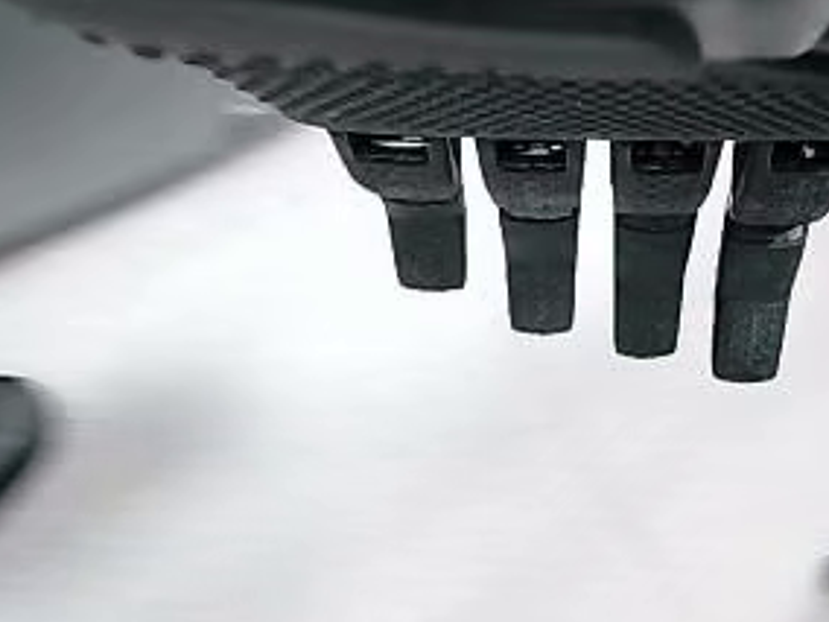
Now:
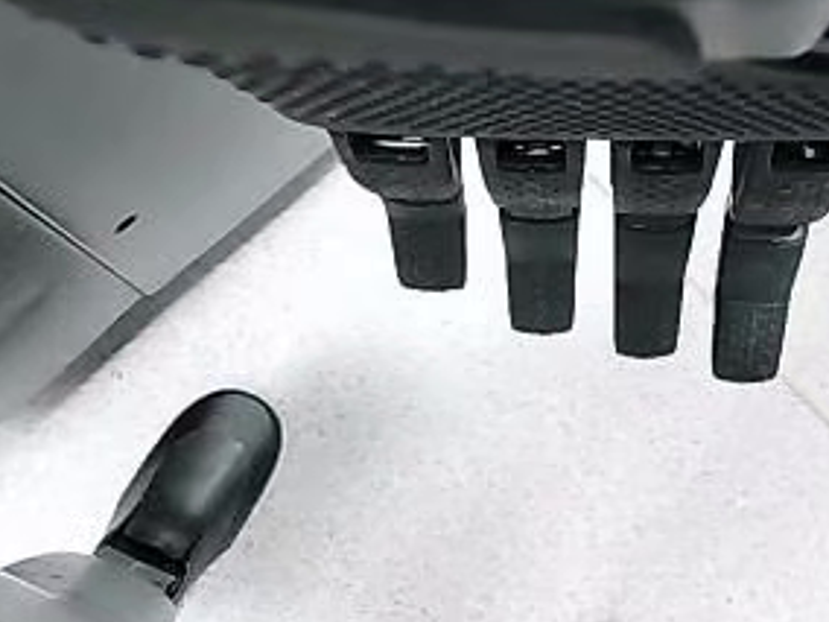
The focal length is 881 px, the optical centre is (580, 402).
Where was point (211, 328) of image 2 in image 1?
[15, 307]
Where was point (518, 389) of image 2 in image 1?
[345, 441]
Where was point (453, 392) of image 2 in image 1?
[274, 431]
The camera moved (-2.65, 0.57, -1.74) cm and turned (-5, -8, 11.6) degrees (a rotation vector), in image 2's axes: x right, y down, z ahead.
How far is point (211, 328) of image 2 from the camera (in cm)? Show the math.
In image 1: (15, 307)
Lens distortion: small
With the camera's turn undone = (15, 307) rotated by (5, 8, -11.6) degrees = (157, 335)
Parallax in x = 157 - 211 = -54 px
Pixels from centre = 157 - 580 = -423 px
Depth = (focal length * move right - pixels from centre * move ahead) / parallax = (881 * (-2.65) - (-423) * (-1.74)) / (-54) = (-2334.65 - 736.02) / (-54) = -3070.67 / (-54) = 56.9 cm
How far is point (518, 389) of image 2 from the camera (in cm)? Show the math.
In image 1: (345, 441)
Lens distortion: small
With the camera's turn undone = (345, 441) rotated by (5, 8, -11.6) degrees = (477, 397)
Parallax in x = 477 - 518 = -41 px
Pixels from centre = 477 - 580 = -103 px
Depth = (focal length * move right - pixels from centre * move ahead) / parallax = (881 * (-2.65) - (-103) * (-1.74)) / (-41) = (-2334.65 - 179.22) / (-41) = -2513.87 / (-41) = 61.3 cm
